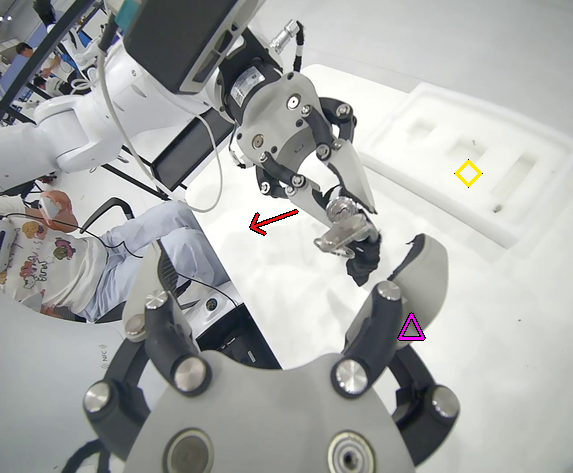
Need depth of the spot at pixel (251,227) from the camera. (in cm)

54.5

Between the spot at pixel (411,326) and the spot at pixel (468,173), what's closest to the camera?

spot at pixel (411,326)

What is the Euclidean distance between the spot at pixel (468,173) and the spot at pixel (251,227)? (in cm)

45.8

